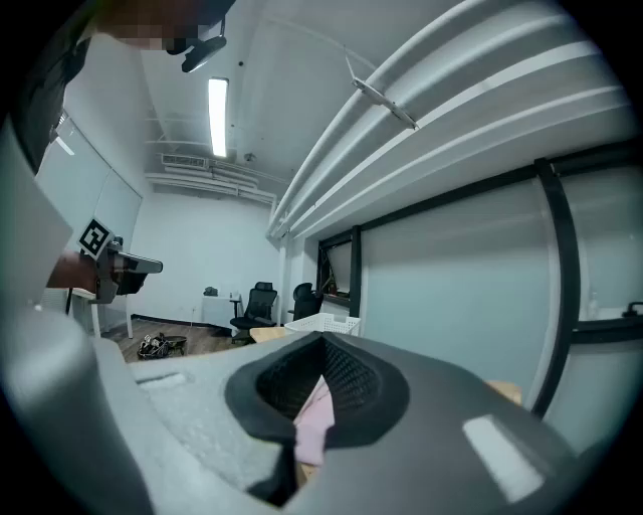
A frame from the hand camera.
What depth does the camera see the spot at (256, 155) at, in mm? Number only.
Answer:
2452
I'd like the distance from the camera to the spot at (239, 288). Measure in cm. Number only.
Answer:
293.2
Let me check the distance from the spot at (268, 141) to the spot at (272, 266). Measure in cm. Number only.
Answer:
249.0
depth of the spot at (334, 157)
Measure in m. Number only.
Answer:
1.143
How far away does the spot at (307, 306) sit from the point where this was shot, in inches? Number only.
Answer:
57.6
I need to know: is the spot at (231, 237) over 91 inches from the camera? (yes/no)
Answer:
Yes
